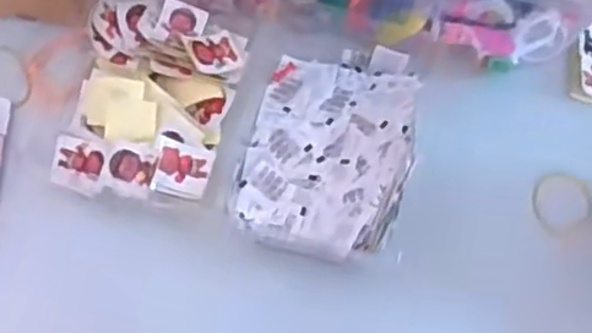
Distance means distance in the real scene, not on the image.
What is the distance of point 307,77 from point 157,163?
0.414 feet

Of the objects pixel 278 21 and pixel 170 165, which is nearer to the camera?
pixel 170 165

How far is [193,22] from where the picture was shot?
1.699ft

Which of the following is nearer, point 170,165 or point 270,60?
point 170,165

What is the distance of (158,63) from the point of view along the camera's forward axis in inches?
19.95

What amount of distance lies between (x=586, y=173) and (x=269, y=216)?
0.220 m

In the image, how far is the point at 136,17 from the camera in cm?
51.3

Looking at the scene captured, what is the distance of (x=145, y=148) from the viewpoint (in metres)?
0.471

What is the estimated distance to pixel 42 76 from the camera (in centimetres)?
52.1

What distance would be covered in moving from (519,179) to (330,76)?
0.148m

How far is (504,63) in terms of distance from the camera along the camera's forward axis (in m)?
0.526

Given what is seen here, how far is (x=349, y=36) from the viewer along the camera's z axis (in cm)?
53.6

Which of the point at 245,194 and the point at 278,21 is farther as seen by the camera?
the point at 278,21

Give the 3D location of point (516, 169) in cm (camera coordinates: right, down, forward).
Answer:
(15.2, 0.2, 52.2)

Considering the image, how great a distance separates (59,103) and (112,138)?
0.201ft

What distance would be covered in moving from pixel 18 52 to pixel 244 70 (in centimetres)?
15.9

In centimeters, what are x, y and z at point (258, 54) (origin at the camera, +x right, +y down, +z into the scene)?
(-2.6, -7.8, 52.9)

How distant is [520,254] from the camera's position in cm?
52.2

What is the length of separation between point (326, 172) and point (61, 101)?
0.610 ft

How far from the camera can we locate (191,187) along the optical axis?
0.475 meters

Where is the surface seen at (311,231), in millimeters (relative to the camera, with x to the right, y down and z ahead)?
(10, 41, 467)
